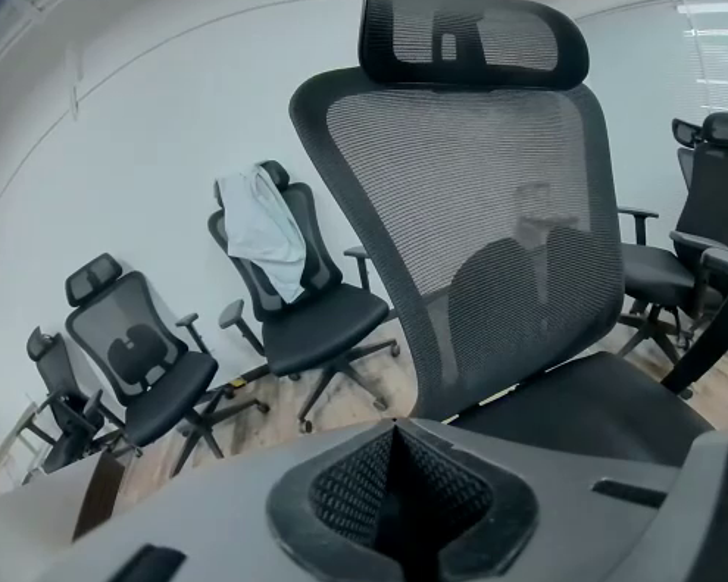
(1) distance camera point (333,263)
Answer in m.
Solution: 1.153m.
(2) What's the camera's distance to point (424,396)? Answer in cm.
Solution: 26.0cm.
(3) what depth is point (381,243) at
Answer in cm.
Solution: 24.3cm.
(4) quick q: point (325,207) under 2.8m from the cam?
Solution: Yes.
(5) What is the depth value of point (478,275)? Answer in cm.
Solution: 25.5cm.
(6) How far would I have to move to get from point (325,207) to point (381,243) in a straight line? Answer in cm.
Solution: 100.9cm.
